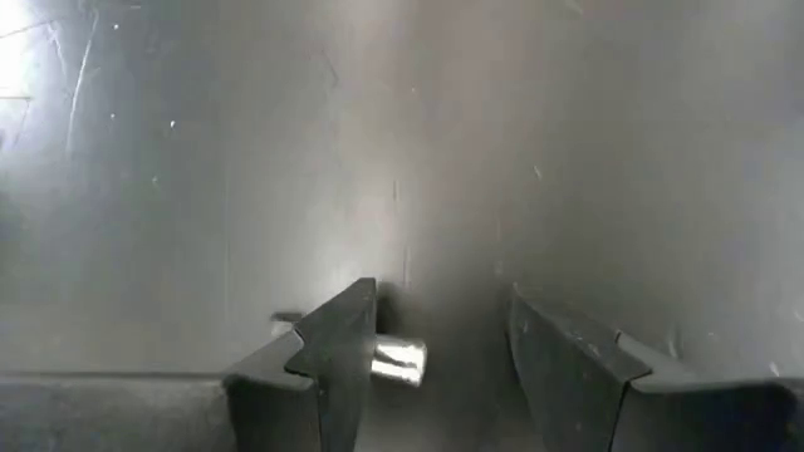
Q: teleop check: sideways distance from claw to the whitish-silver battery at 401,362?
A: 1 cm to the left
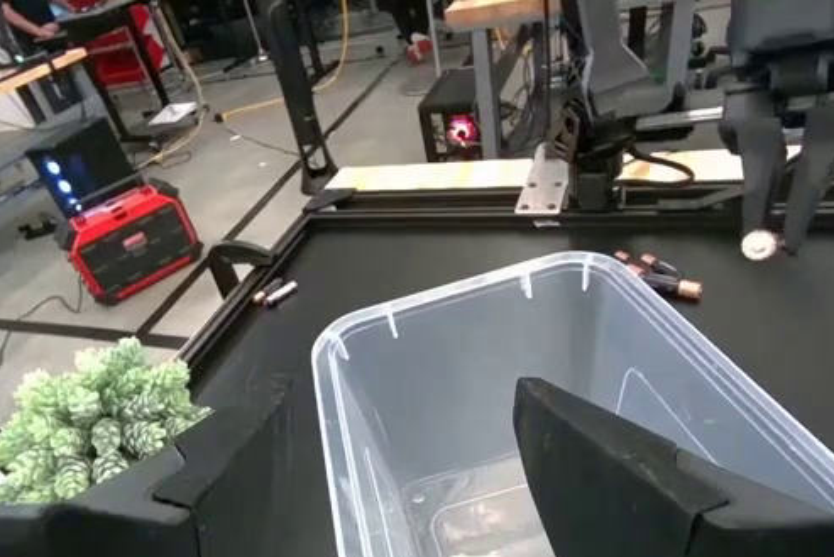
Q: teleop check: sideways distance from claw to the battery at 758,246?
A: 23 cm to the right
